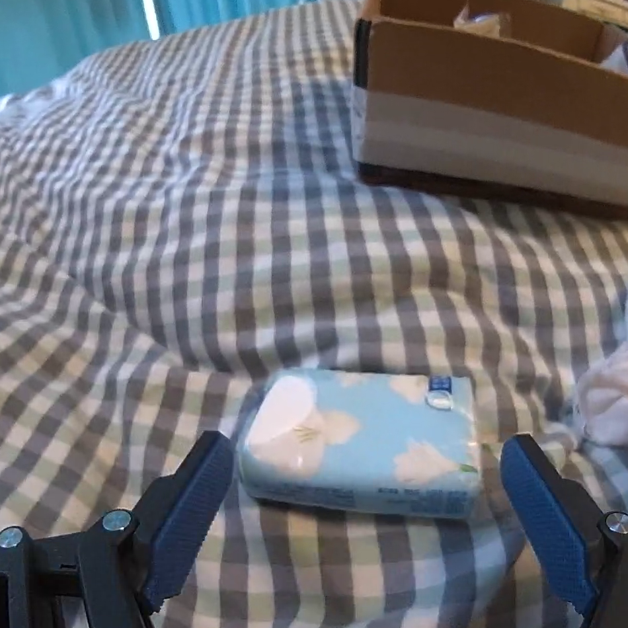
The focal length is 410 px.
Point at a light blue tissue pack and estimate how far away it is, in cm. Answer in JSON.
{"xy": [360, 442], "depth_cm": 12.0}
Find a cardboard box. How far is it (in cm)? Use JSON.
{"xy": [519, 105], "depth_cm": 17.7}
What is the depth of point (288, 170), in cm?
25.3
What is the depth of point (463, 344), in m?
0.173
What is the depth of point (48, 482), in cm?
10.8
